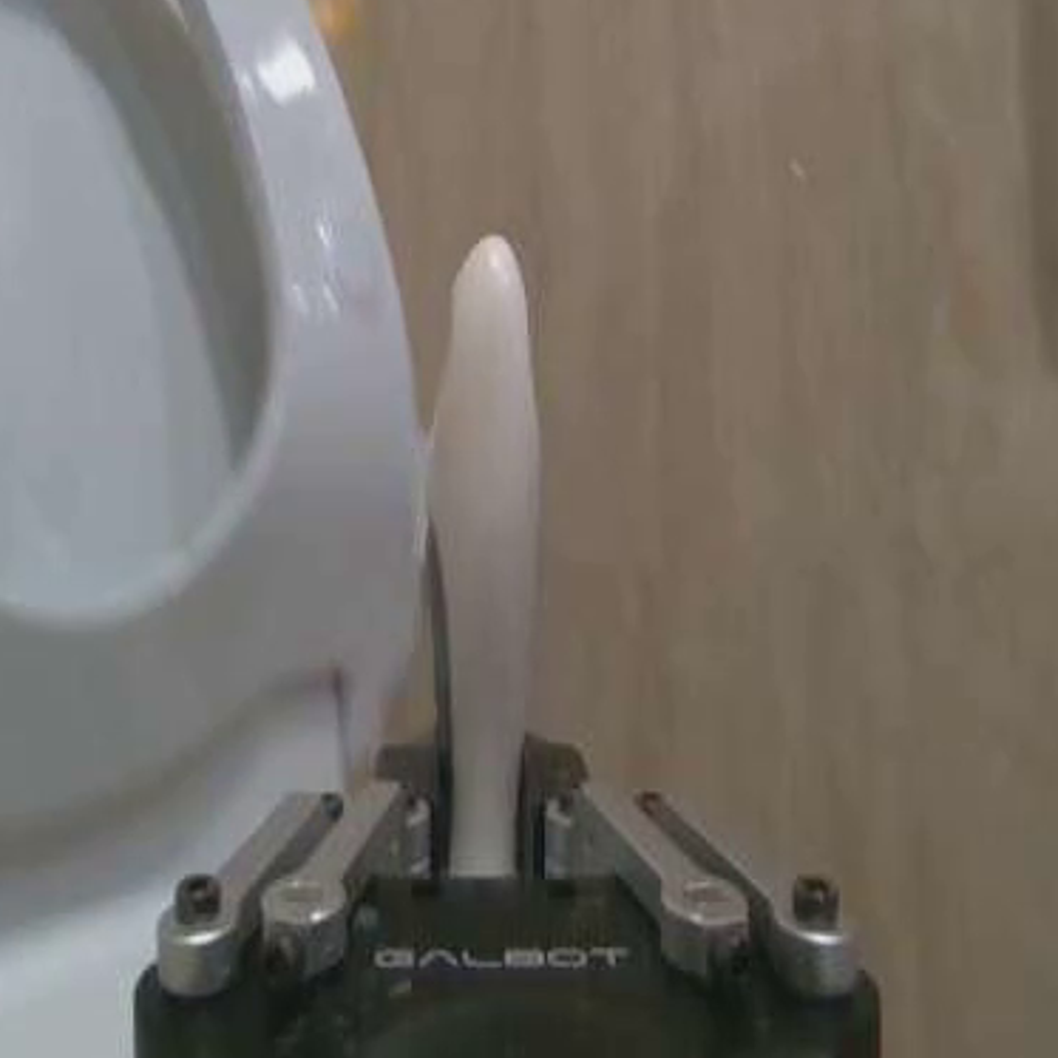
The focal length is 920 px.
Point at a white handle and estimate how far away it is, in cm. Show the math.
Position in the image: (492, 529)
Edge pixels: (438, 557), (537, 557)
Size in the image = 537 − 438 = 99 px
Actual size ≈ 2.0 cm
Depth = focal length × actual size ÷ size in the image = 920 × 2.0 ÷ 99 = 18.6 cm
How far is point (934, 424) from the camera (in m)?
0.605
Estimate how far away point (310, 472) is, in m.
0.448
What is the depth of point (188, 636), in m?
0.407
